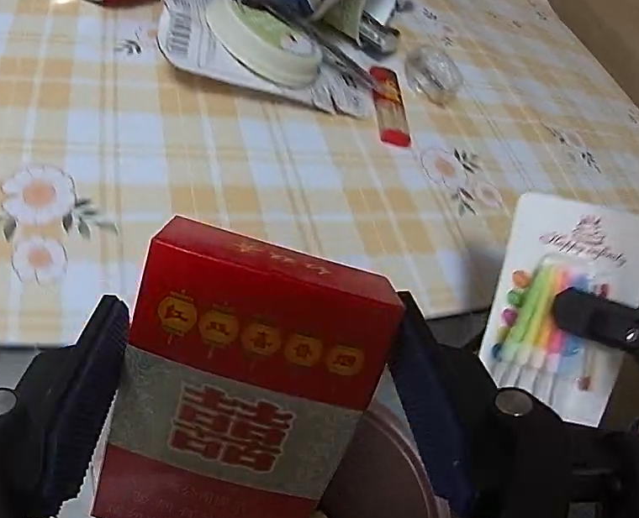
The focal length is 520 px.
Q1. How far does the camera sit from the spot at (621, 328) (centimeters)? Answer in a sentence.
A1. From where the picture was taken, the spot at (621, 328) is about 18.6 centimeters away.

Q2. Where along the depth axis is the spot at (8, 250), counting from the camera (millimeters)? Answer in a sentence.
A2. The range from the camera to the spot at (8, 250) is 210 millimeters.

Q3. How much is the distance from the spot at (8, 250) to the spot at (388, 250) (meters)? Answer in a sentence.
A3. The spot at (8, 250) and the spot at (388, 250) are 0.204 meters apart.

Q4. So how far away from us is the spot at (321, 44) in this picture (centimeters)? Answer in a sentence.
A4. The spot at (321, 44) appears at a camera distance of 34.3 centimeters.

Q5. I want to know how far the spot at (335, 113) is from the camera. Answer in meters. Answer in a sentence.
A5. Along the camera's viewing axis, the spot at (335, 113) is 0.352 meters out.

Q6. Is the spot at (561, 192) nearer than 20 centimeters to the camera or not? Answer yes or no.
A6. no

